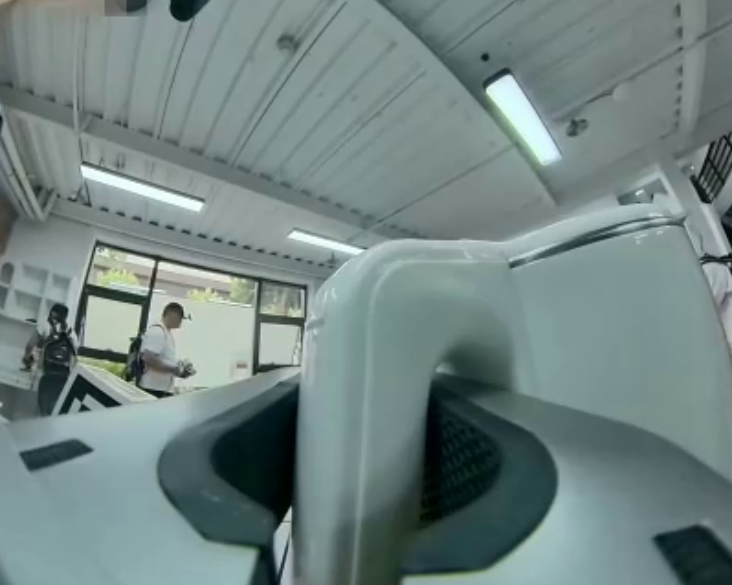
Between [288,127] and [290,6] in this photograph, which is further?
[288,127]

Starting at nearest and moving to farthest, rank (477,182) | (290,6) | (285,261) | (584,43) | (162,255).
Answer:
(290,6)
(584,43)
(477,182)
(162,255)
(285,261)

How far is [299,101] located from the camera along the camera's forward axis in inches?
66.87

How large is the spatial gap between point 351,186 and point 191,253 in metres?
2.894

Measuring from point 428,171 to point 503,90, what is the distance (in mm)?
1347

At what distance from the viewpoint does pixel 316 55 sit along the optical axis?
1.344 metres

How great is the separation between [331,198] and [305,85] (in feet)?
4.927

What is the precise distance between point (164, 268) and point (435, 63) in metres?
4.361

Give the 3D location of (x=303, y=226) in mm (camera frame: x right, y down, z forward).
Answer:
(-848, -876, 3606)

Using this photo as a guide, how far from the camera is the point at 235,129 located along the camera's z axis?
188.6 cm

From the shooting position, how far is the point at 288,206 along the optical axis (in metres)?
2.773

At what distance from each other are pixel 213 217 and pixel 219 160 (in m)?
1.200

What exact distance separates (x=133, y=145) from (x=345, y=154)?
6.373 feet

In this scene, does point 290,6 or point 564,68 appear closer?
point 290,6

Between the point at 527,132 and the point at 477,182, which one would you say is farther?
the point at 477,182

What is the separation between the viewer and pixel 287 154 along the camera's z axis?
226.3 cm

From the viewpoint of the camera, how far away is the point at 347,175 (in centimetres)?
262.1

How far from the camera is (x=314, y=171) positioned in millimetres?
2520

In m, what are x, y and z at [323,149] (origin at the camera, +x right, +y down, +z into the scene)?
(-0.380, -1.264, 2.223)

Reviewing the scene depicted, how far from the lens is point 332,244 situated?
3402mm

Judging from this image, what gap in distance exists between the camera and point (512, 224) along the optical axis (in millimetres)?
3615

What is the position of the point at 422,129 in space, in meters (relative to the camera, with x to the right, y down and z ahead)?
(0.498, -1.364, 2.048)

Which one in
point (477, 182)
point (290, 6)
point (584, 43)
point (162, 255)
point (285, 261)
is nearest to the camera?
point (290, 6)
